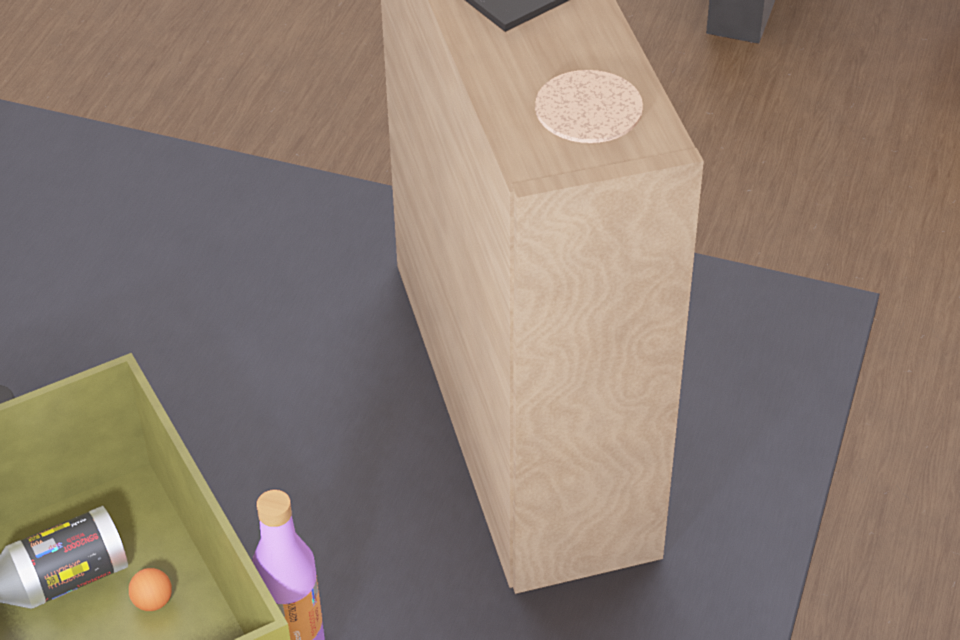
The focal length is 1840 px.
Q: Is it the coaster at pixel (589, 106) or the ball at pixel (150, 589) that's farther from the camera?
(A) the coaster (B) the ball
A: B
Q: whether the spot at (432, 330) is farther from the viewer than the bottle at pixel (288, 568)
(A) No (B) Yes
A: B
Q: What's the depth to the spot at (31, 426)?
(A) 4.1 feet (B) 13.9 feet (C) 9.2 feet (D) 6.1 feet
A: D
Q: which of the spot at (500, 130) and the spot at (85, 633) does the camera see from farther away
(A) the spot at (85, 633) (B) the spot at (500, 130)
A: A
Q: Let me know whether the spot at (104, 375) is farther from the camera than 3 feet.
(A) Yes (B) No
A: A
